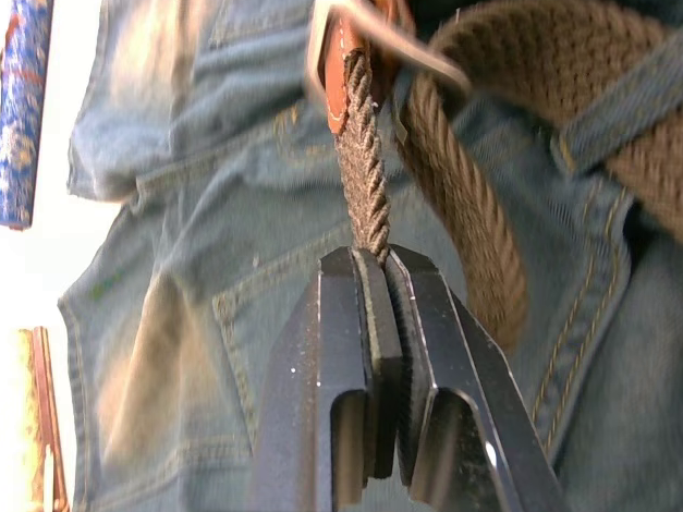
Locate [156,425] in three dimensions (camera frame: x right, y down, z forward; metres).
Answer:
(-0.119, 0.108, 0.270)

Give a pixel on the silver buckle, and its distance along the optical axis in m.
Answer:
[381, 38], 0.101 m

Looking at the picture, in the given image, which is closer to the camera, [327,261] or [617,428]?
[327,261]

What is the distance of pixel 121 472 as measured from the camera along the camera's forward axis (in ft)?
0.96

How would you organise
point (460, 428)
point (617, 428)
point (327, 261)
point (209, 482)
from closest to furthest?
point (460, 428)
point (327, 261)
point (617, 428)
point (209, 482)

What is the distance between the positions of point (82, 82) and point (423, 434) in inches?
20.21

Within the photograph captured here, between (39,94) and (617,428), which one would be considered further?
(39,94)

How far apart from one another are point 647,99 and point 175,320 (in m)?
0.25

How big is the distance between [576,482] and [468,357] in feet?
0.31

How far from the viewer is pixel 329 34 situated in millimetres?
113

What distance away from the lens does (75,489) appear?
32.5 centimetres

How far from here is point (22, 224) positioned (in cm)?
47.8

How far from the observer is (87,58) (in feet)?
1.43

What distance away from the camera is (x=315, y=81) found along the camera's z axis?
12.8cm

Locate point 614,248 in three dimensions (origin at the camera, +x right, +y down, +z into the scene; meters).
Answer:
(0.077, -0.002, 0.120)

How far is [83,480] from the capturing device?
32.3 centimetres

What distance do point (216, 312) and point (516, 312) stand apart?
0.18 meters

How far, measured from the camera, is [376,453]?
2.68 inches
